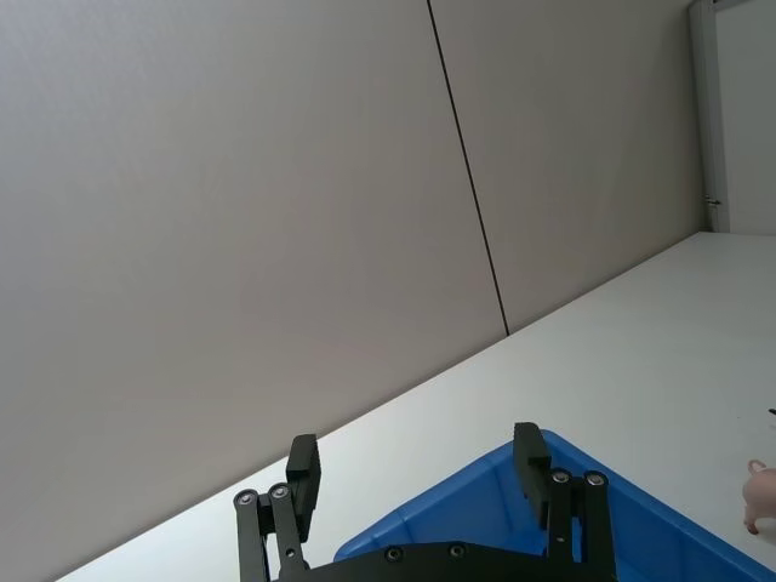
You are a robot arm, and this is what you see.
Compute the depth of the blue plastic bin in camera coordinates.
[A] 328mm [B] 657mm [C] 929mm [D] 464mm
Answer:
A
